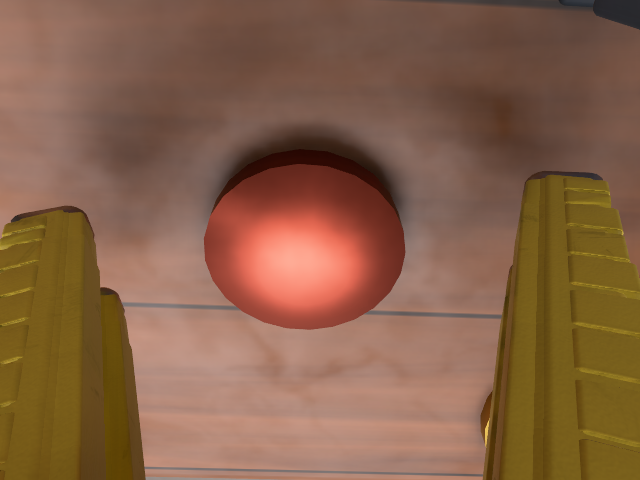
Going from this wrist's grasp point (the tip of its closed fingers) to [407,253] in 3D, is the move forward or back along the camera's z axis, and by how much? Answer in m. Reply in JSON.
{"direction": "forward", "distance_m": 0.038}

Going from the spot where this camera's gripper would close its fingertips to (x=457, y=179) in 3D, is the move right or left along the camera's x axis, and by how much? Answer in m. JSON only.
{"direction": "right", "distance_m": 0.052}

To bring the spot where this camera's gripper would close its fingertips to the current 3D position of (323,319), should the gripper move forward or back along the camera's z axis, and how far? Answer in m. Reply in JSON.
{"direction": "forward", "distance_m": 0.035}

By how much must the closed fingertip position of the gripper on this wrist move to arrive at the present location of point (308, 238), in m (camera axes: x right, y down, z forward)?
(0.000, -0.003, 0.010)

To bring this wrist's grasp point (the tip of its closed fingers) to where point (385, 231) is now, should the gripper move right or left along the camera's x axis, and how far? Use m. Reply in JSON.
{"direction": "right", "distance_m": 0.026}

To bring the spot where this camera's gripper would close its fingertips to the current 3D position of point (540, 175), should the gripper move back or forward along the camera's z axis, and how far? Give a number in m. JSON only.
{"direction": "back", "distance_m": 0.018}

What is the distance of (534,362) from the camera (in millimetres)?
77

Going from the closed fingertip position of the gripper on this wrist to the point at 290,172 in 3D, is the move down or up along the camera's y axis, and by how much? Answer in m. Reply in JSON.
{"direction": "up", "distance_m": 0.024}

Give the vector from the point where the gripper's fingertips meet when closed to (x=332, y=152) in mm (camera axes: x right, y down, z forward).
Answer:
(8, -33, 14)

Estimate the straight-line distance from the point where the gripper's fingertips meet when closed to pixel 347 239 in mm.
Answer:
17

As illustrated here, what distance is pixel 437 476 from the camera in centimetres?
27.0

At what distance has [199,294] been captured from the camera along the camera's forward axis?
0.641 ft

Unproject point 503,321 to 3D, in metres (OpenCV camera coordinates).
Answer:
(0.049, 0.022, 0.127)

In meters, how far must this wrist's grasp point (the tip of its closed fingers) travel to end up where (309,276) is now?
0.021

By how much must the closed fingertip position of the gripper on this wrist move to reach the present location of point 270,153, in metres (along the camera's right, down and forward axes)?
(-0.013, -0.032, 0.015)

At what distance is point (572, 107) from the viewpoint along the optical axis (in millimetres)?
153

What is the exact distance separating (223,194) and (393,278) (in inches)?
2.68

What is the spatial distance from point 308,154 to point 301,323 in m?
0.066

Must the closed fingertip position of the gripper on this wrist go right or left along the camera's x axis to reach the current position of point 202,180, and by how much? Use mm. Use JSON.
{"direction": "left", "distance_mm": 38}

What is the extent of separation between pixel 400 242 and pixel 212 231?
0.214 ft
